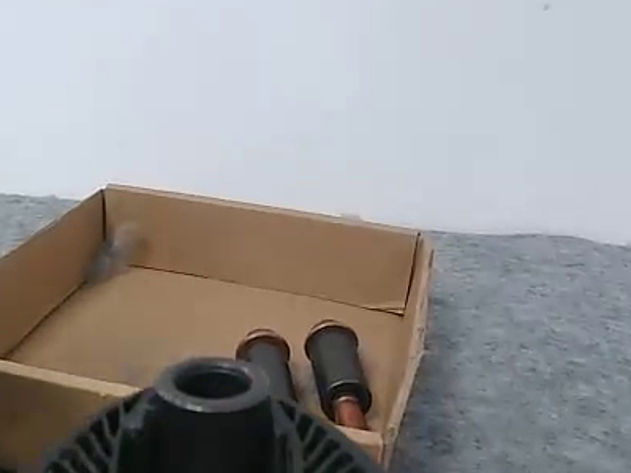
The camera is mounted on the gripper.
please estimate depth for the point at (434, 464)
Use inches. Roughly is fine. Roughly 9 in
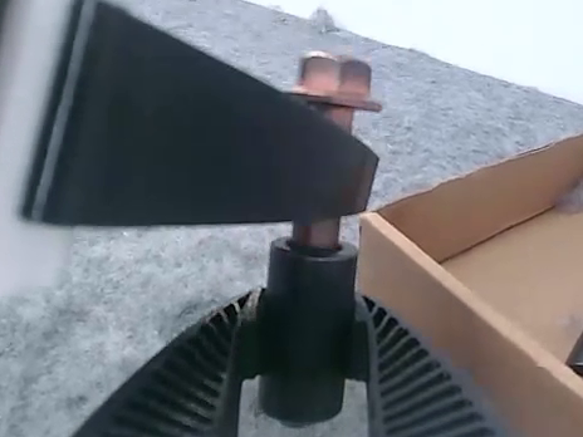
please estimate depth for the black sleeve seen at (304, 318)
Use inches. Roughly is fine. Roughly 5 in
